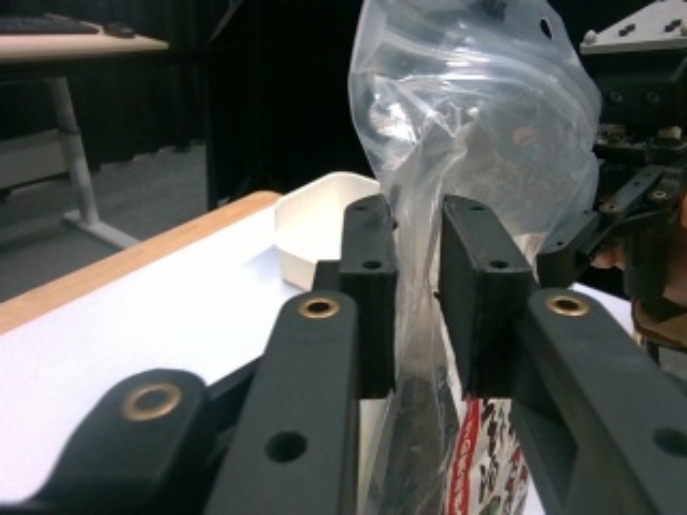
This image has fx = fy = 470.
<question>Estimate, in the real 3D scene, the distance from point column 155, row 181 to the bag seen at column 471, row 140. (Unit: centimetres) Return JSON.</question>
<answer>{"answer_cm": 249.1}</answer>
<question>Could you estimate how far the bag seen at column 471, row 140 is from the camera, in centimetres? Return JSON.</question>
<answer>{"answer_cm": 12.9}</answer>
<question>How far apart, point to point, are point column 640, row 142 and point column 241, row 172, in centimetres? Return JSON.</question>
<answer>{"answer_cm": 147.1}</answer>
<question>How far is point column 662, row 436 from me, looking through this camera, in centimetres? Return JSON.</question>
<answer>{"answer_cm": 5.0}</answer>
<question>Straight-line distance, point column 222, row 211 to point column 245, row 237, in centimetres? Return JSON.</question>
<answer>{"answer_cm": 12.1}</answer>
